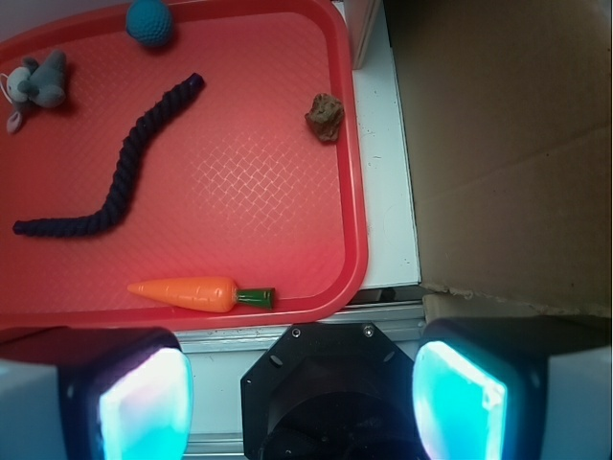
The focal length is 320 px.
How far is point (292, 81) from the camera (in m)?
0.286
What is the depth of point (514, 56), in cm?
14.7
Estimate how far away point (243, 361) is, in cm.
27.0
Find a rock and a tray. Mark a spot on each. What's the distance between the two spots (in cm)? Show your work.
Rock: at (326, 115), depth ~ 25.4 cm
Tray: at (349, 145), depth ~ 26.8 cm
Offset in the image plane ~ 2.9 cm
Depth offset = 26.8 - 25.4 = 1.4 cm
Total distance = sqrt(offset in the image plane**2 + depth offset**2) = sqrt(2.9**2 + 1.4**2) = 3.2 cm
